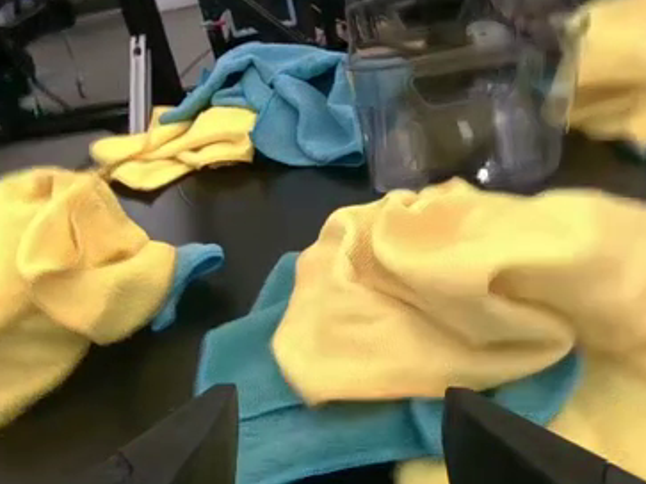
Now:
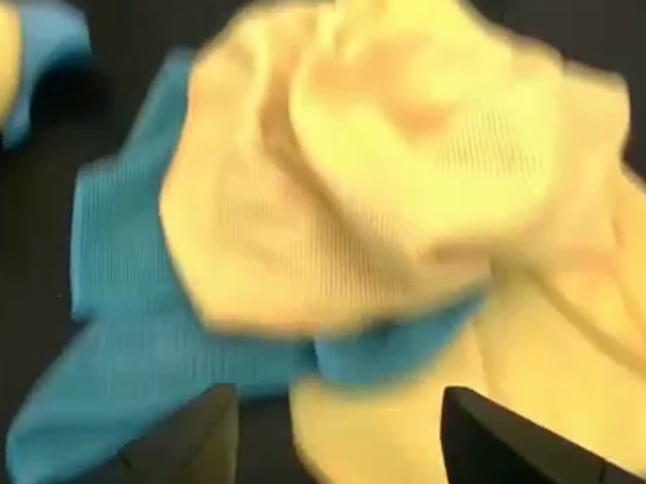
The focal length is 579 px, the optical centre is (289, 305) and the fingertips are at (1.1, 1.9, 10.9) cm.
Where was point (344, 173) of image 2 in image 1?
[418, 263]
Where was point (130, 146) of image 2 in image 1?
[250, 315]
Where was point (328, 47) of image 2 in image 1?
[397, 205]
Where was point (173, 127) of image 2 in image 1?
[284, 298]
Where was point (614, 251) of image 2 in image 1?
out of view
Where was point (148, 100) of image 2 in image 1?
[265, 284]
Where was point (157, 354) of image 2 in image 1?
[271, 447]
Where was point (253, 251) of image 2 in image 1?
[350, 346]
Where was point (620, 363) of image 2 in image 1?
out of view
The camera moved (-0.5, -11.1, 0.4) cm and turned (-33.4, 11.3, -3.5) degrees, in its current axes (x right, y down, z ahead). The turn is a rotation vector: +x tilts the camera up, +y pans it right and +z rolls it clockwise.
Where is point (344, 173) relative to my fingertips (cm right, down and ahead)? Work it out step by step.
In image 1: (418, 263)
Lens distortion: small
Corrected for the turn = (418, 263) rotated by (33.4, -11.3, 3.5) degrees = (330, -126)
Parallax in y = -126 − 173 = -299 px
Pixels from centre = -126 − 305 = -431 px
Depth = (focal length × move down − pixels from centre × move ahead) / parallax = (579 × (-11.1) − (-431) × 0.4) / (-299) = (-6426.9 − (-172.4)) / (-299) = -6254.5 / (-299) = 20.9 cm
Right of the camera = (x − centre x) × depth / focal length = (344 − 289) × 20.9 / 579 = 2.0 cm
Down from the camera = (y − centre y) × depth / focal length = (173 − 305) × 20.9 / 579 = -4.8 cm
From the fingertips = (right, down, depth) − fingertips = (2.0, -4.8, 20.9) − (1.1, 1.9, 10.9) = (0.9, -6.7, 10.0) cm
Would the fingertips close on that exact spot? no
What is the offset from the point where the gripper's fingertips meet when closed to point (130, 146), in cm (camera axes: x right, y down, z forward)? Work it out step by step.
In image 1: (250, 315)
Lens distortion: small
Corrected for the turn = (250, 315) rotated by (33.4, -11.3, 3.5) degrees = (121, -78)
Parallax in y = -78 − 146 = -224 px
Pixels from centre = -78 − 305 = -383 px
Depth = (focal length × move down − pixels from centre × move ahead) / parallax = (579 × (-11.1) − (-383) × 0.4) / (-224) = (-6426.9 − (-153.2)) / (-224) = -6273.7 / (-224) = 28.0 cm
Right of the camera = (x − centre x) × depth / focal length = (130 − 289) × 28.0 / 579 = -7.7 cm
Down from the camera = (y − centre y) × depth / focal length = (146 − 305) × 28.0 / 579 = -7.7 cm
From the fingertips = (right, down, depth) − fingertips = (-7.7, -7.7, 28.0) − (1.1, 1.9, 10.9) = (-8.8, -9.6, 17.1) cm
Would the fingertips close on that exact spot? no
